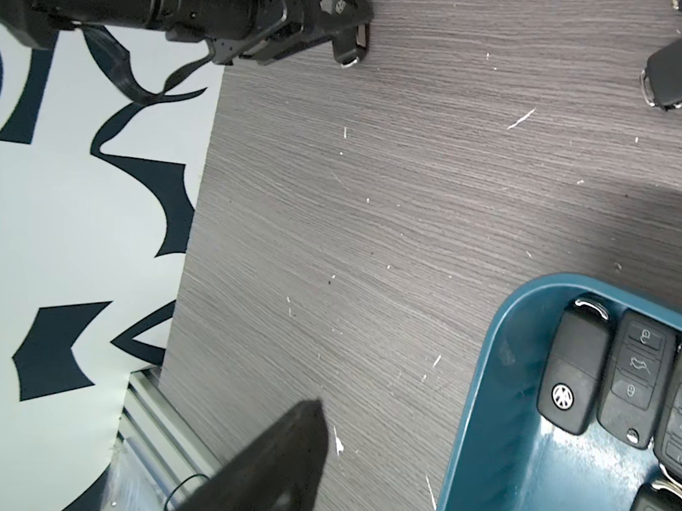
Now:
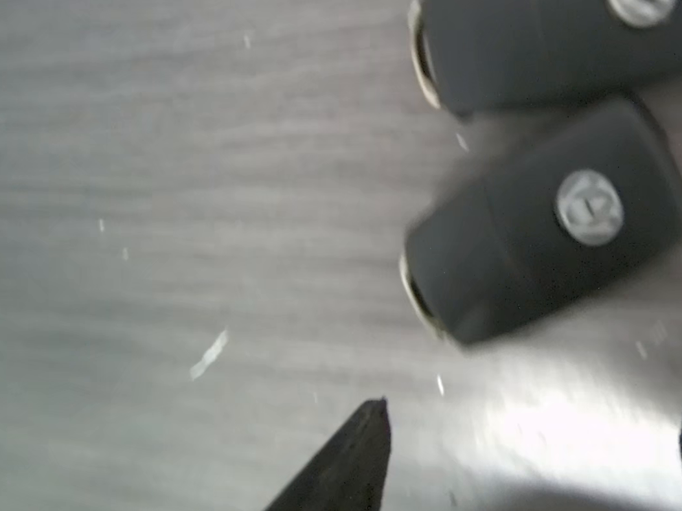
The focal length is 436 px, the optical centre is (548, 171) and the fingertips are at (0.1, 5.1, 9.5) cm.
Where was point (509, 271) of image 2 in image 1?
out of view
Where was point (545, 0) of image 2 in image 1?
out of view
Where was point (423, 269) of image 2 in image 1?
[656, 66]
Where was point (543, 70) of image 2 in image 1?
out of view
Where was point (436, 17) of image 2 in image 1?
out of view
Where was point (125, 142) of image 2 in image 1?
[514, 19]
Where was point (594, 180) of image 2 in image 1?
out of view
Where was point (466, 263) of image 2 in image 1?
[674, 64]
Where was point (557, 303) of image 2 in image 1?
out of view
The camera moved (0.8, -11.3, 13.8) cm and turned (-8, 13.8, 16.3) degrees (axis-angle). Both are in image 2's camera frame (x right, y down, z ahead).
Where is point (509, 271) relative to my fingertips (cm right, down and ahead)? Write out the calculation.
Same point in image 1: out of view, so can't triangulate
Estimated depth ~ 9.1 cm
Right of the camera ~ -0.8 cm
Down from the camera ~ 1.9 cm
Offset = (right, down, depth) - fingertips = (-0.8, 1.9, 9.1) - (0.1, 5.1, 9.5) = (-0.9, -3.2, -0.4) cm
Would closing now pinch that exact spot? no
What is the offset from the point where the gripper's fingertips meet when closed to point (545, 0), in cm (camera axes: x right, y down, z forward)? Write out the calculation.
Same point in image 1: out of view, so can't triangulate
Estimated depth ~ 8.2 cm
Right of the camera ~ -0.1 cm
Down from the camera ~ -3.0 cm
Offset = (right, down, depth) - fingertips = (-0.1, -3.0, 8.2) - (0.1, 5.1, 9.5) = (-0.2, -8.1, -1.3) cm
Would closing now pinch that exact spot? no
